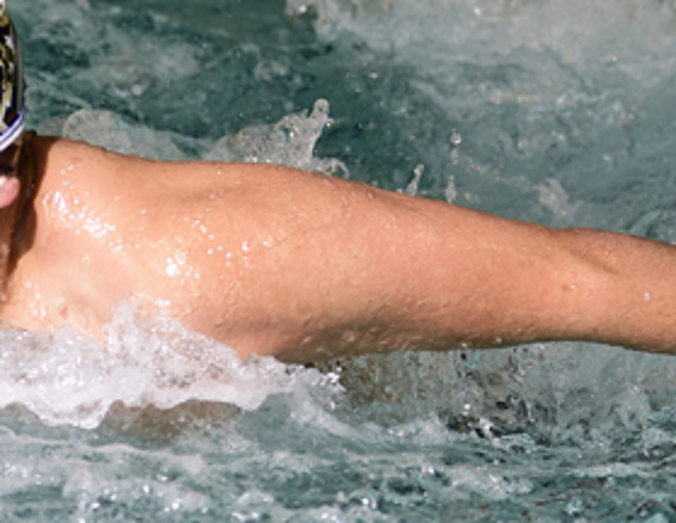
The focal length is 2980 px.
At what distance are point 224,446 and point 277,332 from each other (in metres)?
0.28

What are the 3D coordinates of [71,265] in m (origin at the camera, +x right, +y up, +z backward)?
(-0.41, -0.01, -4.57)

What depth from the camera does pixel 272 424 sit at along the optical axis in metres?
4.85

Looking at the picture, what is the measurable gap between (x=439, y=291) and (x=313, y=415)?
1.66 feet

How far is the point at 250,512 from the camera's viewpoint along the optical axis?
4482mm

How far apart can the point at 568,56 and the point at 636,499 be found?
2.87 meters

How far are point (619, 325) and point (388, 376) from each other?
800 millimetres

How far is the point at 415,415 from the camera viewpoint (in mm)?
5301

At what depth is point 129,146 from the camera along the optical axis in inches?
254

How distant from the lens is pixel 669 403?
5.50 m

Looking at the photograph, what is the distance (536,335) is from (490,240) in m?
0.20

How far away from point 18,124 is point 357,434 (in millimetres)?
932

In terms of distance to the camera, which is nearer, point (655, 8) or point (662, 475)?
point (662, 475)

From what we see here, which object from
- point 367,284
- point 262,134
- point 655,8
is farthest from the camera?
point 655,8

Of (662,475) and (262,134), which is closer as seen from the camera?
(662,475)

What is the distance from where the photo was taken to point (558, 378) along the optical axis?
5628mm

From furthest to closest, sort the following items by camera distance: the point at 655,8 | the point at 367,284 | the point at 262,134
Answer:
the point at 655,8, the point at 262,134, the point at 367,284

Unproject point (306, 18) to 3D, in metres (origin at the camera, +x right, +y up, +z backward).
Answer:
(-0.08, 0.64, -7.81)

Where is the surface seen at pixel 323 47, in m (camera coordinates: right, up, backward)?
(-0.04, 0.54, -7.52)

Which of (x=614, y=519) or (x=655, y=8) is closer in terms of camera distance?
(x=614, y=519)

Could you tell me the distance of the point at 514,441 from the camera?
517cm

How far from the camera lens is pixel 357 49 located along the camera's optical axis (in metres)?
7.49

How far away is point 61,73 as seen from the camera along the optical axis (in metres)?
7.12
